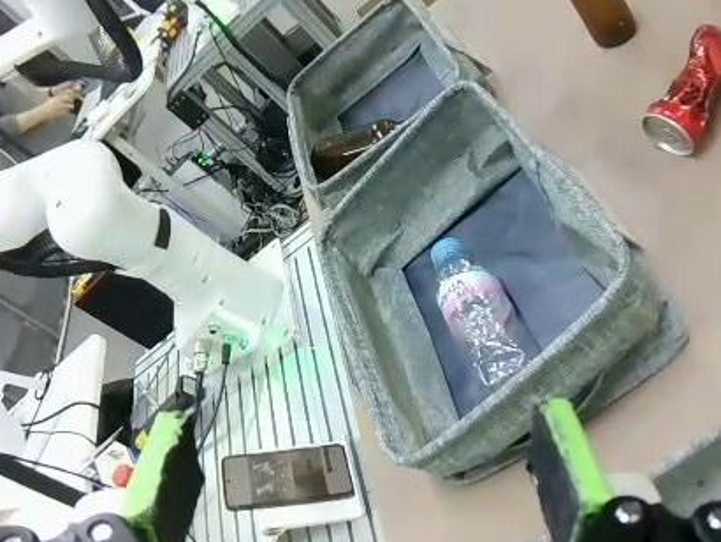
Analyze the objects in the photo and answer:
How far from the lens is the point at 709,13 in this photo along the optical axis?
548 mm

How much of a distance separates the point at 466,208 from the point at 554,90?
0.171m

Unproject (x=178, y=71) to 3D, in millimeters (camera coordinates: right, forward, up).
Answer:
(-671, 2187, 730)

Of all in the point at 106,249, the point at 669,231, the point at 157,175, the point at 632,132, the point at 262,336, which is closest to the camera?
the point at 669,231

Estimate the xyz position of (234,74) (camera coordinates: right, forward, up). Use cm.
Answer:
(-46.4, 223.0, 72.0)

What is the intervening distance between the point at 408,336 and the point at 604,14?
386 millimetres

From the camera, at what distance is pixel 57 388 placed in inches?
43.50

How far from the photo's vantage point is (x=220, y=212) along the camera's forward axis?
244.4cm

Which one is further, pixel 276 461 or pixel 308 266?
pixel 308 266

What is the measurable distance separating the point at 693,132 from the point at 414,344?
30.9 centimetres

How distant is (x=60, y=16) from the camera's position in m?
0.701

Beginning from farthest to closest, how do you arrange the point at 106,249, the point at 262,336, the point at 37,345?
1. the point at 37,345
2. the point at 262,336
3. the point at 106,249

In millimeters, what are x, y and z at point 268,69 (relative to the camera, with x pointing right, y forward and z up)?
(-344, 2263, 748)

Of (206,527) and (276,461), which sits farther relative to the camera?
(206,527)

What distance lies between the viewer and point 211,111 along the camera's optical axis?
2280mm

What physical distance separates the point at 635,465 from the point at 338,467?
406mm

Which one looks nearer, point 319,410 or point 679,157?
point 679,157

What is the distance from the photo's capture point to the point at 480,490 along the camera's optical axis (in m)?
0.465

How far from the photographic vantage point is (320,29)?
211.6 centimetres

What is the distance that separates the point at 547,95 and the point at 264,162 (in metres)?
1.959

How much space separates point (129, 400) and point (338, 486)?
61.7cm

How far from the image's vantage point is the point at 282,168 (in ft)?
8.393

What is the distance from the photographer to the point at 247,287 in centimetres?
97.0
